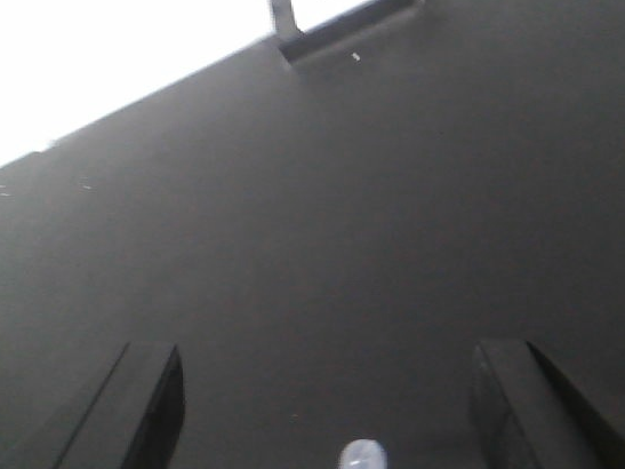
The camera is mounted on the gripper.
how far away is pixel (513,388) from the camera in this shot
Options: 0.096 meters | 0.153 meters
0.096 meters
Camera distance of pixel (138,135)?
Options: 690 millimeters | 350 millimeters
690 millimeters
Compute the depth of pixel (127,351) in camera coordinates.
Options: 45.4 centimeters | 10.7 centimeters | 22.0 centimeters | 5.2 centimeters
10.7 centimeters
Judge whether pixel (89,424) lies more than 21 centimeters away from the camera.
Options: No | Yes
No
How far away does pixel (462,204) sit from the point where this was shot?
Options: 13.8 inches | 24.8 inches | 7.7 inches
13.8 inches
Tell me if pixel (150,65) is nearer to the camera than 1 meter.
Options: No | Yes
Yes
